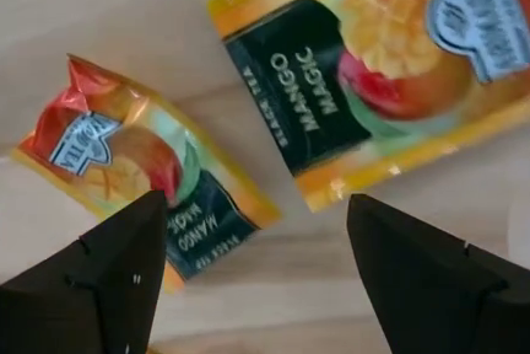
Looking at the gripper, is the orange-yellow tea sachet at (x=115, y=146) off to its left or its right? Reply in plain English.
To reach the orange-yellow tea sachet at (x=115, y=146), the hand has to go left.

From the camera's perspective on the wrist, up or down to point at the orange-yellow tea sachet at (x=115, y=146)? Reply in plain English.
As shown by the wrist cam, the gripper reaches the orange-yellow tea sachet at (x=115, y=146) in aim by moving up.

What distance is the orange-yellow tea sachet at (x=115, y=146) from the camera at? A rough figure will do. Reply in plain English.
The orange-yellow tea sachet at (x=115, y=146) lies at roughly 12cm from the camera.

